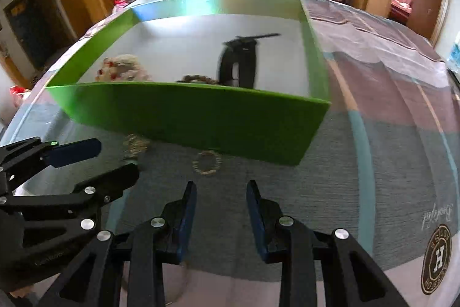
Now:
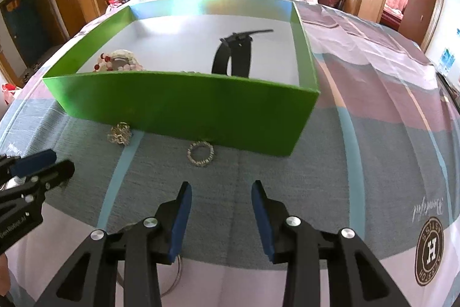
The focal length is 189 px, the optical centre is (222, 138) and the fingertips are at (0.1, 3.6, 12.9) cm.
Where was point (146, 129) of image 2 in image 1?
[152, 137]
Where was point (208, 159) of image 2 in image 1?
[215, 168]
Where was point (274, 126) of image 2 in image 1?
[283, 136]
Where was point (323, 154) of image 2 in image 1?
[334, 162]
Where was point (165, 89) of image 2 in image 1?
[170, 99]
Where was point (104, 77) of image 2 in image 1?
[107, 86]
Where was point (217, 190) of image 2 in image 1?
[224, 200]
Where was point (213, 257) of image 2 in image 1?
[219, 268]
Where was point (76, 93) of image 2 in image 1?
[80, 100]
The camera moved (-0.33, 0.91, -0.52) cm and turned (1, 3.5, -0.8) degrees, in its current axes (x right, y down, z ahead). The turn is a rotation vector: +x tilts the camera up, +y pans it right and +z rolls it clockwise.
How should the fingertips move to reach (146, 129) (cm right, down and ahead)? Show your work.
Same point in image 1: (152, 137)
Lens distortion: small
With the camera's turn undone = (152, 137) rotated by (-1, -3.5, 0.8) degrees = (139, 139)
Parallax in y = 139 - 129 = 10 px
Pixels from centre = 139 - 138 = 1 px
Depth = (focal length * move down - pixels from centre * move ahead) / parallax = (189 * 0.91 - 1 * (-0.52)) / 10 = (171.99 - (-0.52)) / 10 = 172.51 / 10 = 17.3 cm
Right of the camera ≈ -7.4 cm
Down from the camera ≈ -0.9 cm
From the fingertips = (right, down, depth) - fingertips = (-7.4, -0.9, 17.3) - (0.1, 3.6, 12.9) = (-7.5, -4.5, 4.4) cm
Between the fingers? no
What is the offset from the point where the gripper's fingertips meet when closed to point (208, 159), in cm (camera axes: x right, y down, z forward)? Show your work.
Same point in image 1: (215, 168)
Lens distortion: small
With the camera's turn undone = (215, 168) rotated by (-1, -3.5, 0.8) degrees = (203, 171)
Parallax in y = 171 - 159 = 12 px
Pixels from centre = 171 - 138 = 33 px
Depth = (focal length * move down - pixels from centre * move ahead) / parallax = (189 * 0.91 - 33 * (-0.52)) / 12 = (171.99 - (-17.16)) / 12 = 189.15 / 12 = 15.8 cm
Right of the camera = (x - centre x) * depth / focal length = (208 - 222) * 15.8 / 189 = -1.2 cm
Down from the camera = (y - centre y) * depth / focal length = (159 - 138) * 15.8 / 189 = 1.8 cm
From the fingertips = (right, down, depth) - fingertips = (-1.2, 1.8, 15.8) - (0.1, 3.6, 12.9) = (-1.3, -1.8, 2.9) cm
Between the fingers? no
